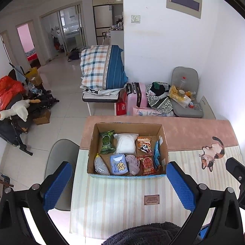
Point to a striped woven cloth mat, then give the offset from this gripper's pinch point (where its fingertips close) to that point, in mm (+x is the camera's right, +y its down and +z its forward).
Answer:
[117,203], offset (-13, 316, 290)

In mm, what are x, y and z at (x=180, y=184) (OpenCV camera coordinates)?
(50, 51, 78)

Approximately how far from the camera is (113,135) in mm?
583

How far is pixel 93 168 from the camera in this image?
0.478 m

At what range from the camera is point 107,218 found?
0.374 m

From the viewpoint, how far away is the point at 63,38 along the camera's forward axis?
9.652 feet

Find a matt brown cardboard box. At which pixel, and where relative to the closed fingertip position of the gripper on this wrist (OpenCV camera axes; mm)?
[164,143], offset (197, 51, 366)

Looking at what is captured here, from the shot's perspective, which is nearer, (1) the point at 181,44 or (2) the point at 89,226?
(2) the point at 89,226

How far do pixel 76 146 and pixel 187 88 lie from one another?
1.341 m

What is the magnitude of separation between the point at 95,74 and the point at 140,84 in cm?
52.3

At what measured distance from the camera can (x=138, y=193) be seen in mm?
448

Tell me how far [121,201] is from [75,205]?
216 millimetres

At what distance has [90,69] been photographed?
115.0cm

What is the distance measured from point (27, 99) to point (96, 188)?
1.798 meters

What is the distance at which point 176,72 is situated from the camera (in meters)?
1.159

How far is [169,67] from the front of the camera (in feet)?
3.797

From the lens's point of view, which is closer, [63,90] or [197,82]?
[197,82]

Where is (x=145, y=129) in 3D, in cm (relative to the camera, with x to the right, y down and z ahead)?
(11.5, 3.2, 57.8)

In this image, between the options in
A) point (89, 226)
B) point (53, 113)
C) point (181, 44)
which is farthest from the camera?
point (53, 113)
